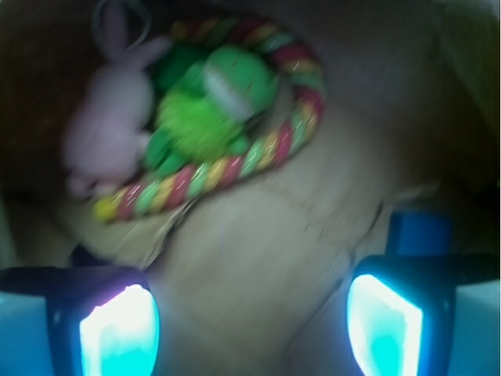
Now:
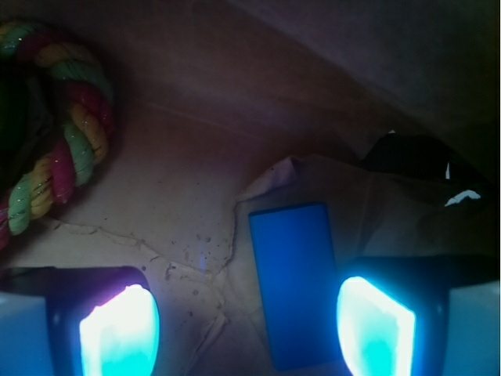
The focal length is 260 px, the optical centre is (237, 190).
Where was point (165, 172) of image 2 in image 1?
[338, 166]
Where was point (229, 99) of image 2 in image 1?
[397, 129]
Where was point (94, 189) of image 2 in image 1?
[287, 163]
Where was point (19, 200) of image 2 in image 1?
[252, 156]
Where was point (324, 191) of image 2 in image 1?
[445, 212]
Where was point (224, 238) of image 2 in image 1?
[366, 224]
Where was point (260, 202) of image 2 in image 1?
[399, 206]
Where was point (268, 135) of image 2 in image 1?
[415, 162]
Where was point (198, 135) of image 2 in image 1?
[367, 147]
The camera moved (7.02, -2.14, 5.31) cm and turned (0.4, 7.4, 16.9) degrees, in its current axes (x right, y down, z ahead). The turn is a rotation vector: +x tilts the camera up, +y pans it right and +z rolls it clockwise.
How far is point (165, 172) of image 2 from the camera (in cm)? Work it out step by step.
Same point in image 1: (338, 166)
Lens distortion: small
Without the rotation = (338, 166) rotated by (-0.4, -7.4, -16.9) degrees = (291, 146)
Shift in x = 291 - 165 = 126 px
Pixels from centre = 291 - 237 = 54 px
Depth = (focal length * move right - pixels from centre * move ahead) / shift = (260 * 7.02 - 54 * 5.31) / 126 = (1825.2 - 286.74) / 126 = 1538.46 / 126 = 12.2 cm
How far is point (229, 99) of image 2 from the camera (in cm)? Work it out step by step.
Same point in image 1: (397, 129)
Lens distortion: too large to triangulate
Depth by eye ≈ 12.1 cm
